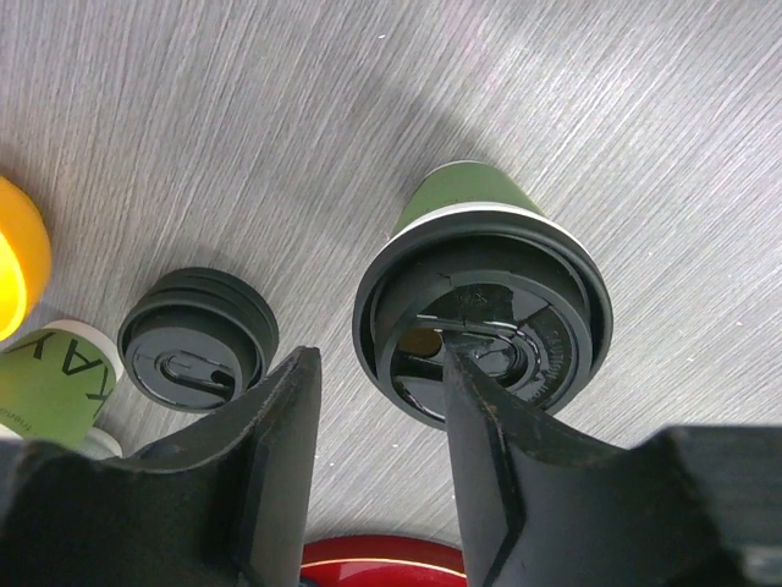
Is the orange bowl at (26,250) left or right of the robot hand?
left
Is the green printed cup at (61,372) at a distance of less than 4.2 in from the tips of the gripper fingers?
Nope
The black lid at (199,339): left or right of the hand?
left
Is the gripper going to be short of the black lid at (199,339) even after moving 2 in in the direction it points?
Yep
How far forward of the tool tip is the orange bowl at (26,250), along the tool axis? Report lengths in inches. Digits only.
3.7
